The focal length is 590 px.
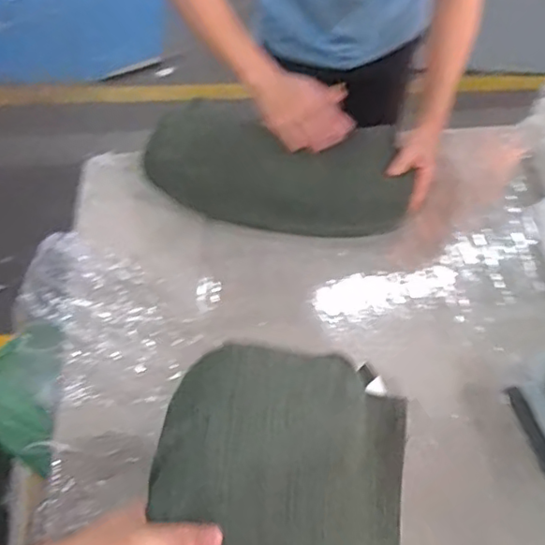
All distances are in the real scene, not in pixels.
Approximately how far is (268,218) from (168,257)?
0.564 ft

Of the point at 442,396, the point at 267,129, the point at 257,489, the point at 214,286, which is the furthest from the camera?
the point at 267,129

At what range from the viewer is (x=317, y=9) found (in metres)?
1.226

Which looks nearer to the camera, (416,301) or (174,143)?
(174,143)

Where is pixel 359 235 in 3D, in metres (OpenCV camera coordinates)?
(0.145, -0.055, 0.972)

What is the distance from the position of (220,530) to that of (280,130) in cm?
71.3

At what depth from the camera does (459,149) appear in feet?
3.909

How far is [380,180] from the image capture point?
3.120 feet

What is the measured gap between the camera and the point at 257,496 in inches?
18.68

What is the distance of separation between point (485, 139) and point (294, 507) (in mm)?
938

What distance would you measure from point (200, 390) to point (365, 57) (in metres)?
1.033

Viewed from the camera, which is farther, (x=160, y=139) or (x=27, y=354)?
(x=160, y=139)

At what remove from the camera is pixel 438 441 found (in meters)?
0.742

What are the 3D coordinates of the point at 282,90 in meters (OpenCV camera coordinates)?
(0.022, -0.295, 1.042)

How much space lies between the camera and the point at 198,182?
1.004m

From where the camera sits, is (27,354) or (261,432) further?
(27,354)

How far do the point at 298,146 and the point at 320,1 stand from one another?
36.9 cm

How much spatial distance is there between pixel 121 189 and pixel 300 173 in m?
0.309

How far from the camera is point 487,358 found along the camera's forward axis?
0.825 metres

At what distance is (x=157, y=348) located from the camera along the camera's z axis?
0.835 metres

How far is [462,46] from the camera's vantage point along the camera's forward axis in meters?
1.013

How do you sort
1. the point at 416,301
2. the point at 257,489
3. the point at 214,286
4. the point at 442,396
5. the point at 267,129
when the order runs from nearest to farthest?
the point at 257,489, the point at 442,396, the point at 214,286, the point at 267,129, the point at 416,301

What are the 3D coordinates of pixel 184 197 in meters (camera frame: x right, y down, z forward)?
(-0.141, -0.116, 1.013)
